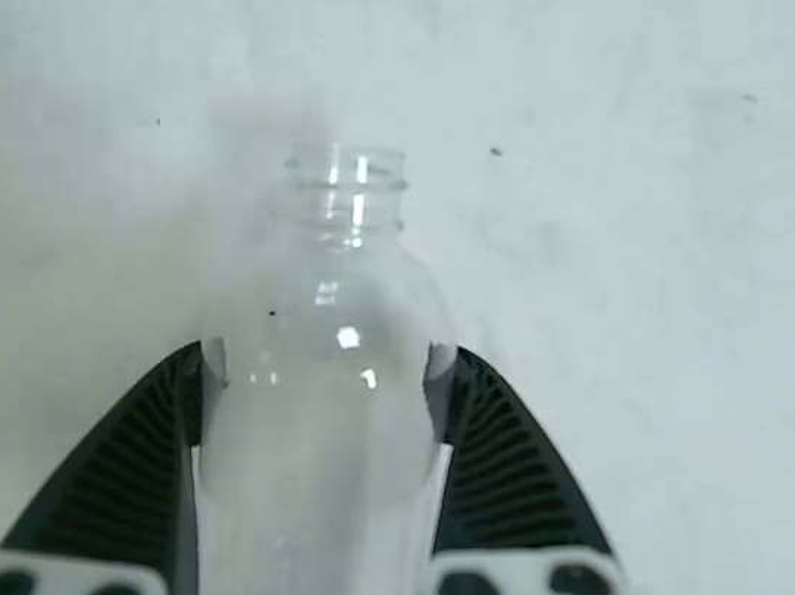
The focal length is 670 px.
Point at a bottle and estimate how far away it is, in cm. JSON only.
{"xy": [329, 347], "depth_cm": 13.0}
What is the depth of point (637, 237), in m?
0.13
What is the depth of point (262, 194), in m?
0.13
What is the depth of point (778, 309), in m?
0.14
